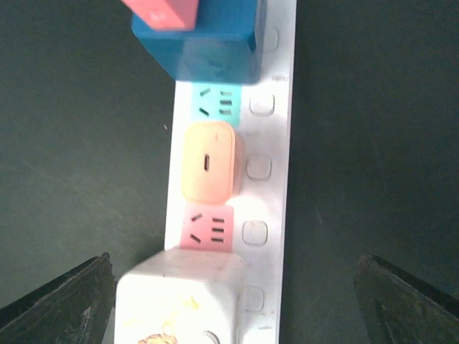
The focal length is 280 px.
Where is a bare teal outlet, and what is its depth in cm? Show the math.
Position in the image: (216, 102)
Endpoints: (191, 104), (240, 106)
Apparent size = √((240 − 191)² + (106 − 104)²) = 49 px
True size ≈ 3.3 cm
Depth = focal length × true size / apparent size = 280 × 3.3 / 49 = 18.9 cm
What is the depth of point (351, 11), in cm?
20.5
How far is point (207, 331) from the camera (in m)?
0.123
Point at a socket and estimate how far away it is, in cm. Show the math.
Position in the image: (208, 225)
Endpoints: (182, 226), (232, 229)
Apparent size = √((232 − 182)² + (229 − 226)²) = 50 px
True size ≈ 3.3 cm
Depth = focal length × true size / apparent size = 280 × 3.3 / 50 = 18.5 cm
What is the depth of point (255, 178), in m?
0.181
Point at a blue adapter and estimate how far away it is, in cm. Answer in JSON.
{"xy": [220, 53], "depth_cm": 14.1}
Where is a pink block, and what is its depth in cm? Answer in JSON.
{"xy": [163, 14], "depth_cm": 10.9}
